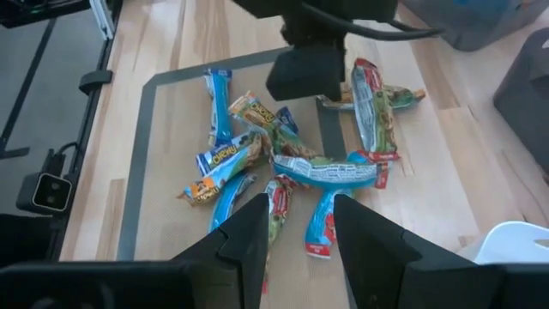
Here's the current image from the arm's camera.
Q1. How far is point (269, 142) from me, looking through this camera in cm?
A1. 33.1 centimeters.

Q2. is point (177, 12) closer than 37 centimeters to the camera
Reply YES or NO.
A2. NO.

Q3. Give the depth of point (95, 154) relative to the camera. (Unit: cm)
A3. 41.6 centimeters.

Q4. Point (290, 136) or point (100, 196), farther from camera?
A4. Point (100, 196).

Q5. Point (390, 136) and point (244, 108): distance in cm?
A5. 17.2 centimeters.

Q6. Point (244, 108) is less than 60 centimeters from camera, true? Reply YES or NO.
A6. YES.

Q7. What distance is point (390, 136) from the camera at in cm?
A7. 31.8 centimeters.

